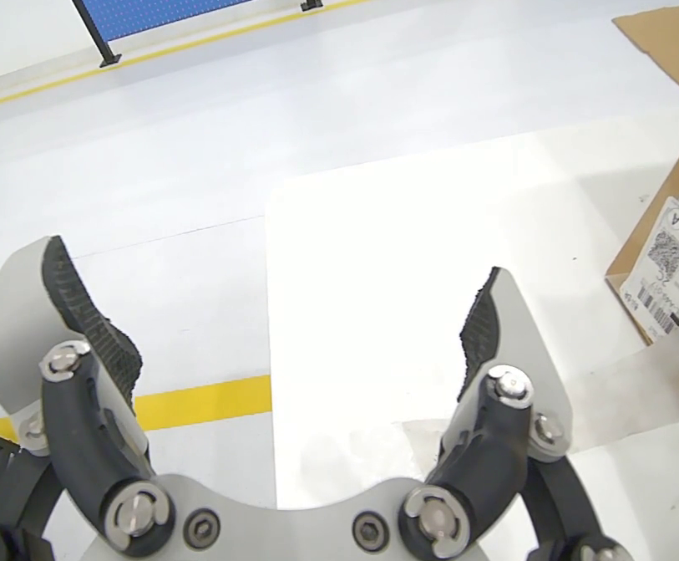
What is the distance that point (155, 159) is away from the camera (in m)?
1.627

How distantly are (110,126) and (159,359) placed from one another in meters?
1.429

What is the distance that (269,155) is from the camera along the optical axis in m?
1.553

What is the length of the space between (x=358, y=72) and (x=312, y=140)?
53.6cm

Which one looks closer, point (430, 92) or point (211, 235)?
point (211, 235)

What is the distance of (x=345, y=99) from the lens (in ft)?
5.650

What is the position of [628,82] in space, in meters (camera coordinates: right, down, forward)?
(1.108, -0.756, 1.582)

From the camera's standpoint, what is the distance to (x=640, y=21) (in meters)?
0.303

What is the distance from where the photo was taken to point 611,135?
1.583ft

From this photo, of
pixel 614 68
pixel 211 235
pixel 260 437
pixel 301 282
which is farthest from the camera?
pixel 614 68

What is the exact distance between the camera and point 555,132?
494 mm

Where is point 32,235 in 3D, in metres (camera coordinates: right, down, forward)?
(-1.215, -0.173, 1.413)

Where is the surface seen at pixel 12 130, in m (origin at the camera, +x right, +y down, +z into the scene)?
(-1.872, -0.853, 1.962)

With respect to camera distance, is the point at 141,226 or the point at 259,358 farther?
the point at 141,226

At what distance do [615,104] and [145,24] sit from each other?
258.1 centimetres

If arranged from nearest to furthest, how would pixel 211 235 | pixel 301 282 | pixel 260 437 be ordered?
pixel 301 282, pixel 260 437, pixel 211 235

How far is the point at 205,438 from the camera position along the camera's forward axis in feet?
3.273

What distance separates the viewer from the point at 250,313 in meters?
1.149

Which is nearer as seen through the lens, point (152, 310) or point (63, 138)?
point (152, 310)

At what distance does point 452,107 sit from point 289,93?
0.735 m

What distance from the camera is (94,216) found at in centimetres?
144.3

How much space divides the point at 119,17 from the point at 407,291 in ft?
9.444

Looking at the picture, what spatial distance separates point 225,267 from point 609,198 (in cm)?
102.7
